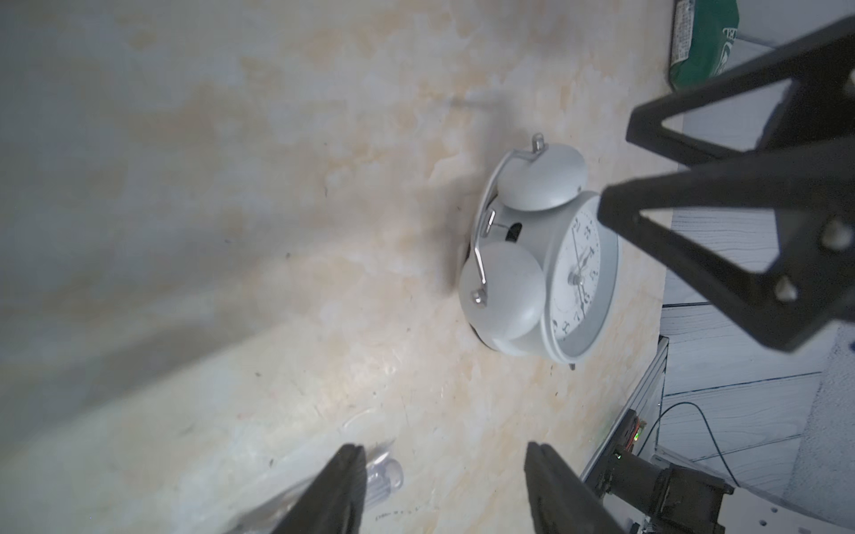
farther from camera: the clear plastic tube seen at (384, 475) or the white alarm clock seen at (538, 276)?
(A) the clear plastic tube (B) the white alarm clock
(A) the clear plastic tube
